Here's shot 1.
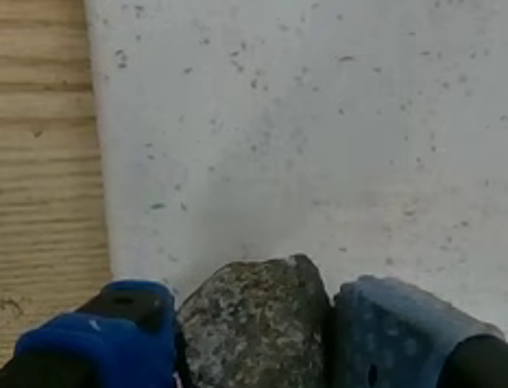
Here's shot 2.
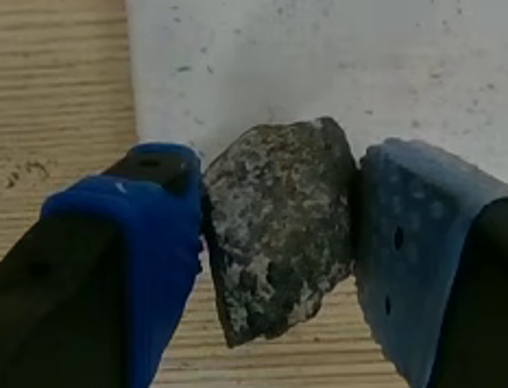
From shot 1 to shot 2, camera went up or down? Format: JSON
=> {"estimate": "down"}
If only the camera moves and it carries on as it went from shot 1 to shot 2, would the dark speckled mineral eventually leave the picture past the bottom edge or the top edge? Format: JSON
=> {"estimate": "the top edge"}
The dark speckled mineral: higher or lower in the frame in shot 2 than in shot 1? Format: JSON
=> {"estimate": "higher"}
